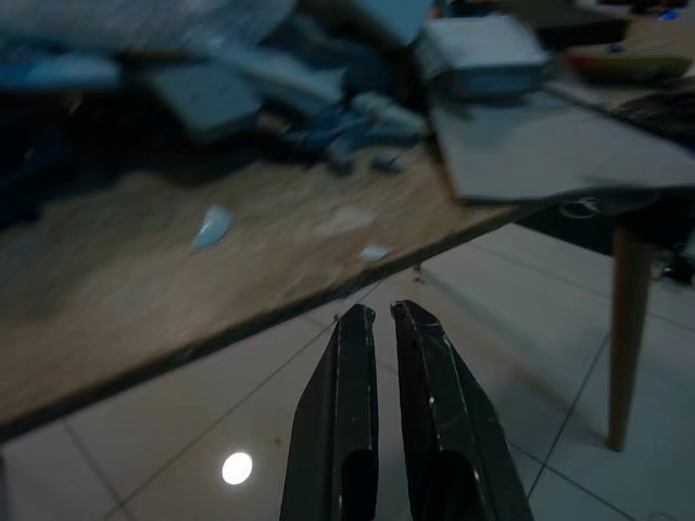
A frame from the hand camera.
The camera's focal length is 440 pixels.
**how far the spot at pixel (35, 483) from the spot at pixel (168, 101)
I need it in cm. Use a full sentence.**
The segment joining the spot at pixel (35, 483) and the spot at pixel (168, 101) has a length of 91.9 centimetres.

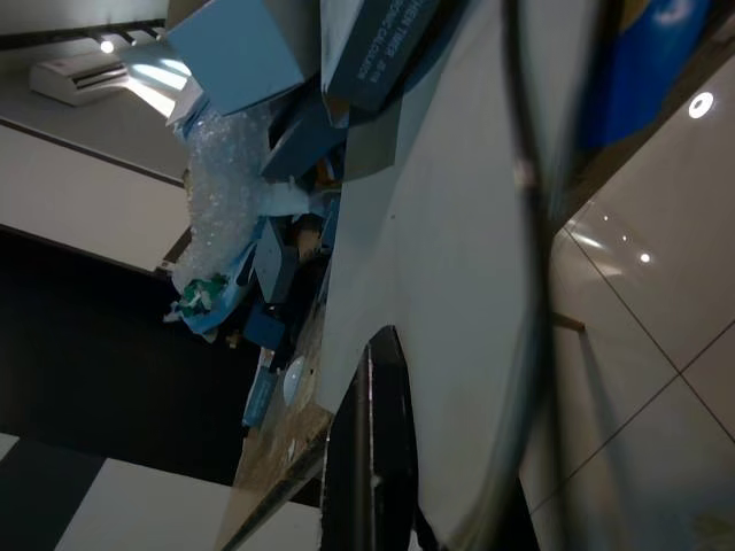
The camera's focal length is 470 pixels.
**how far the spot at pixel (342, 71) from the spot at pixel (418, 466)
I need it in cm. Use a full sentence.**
The segment joining the spot at pixel (342, 71) and the spot at pixel (418, 466) has a length of 11.0 centimetres.

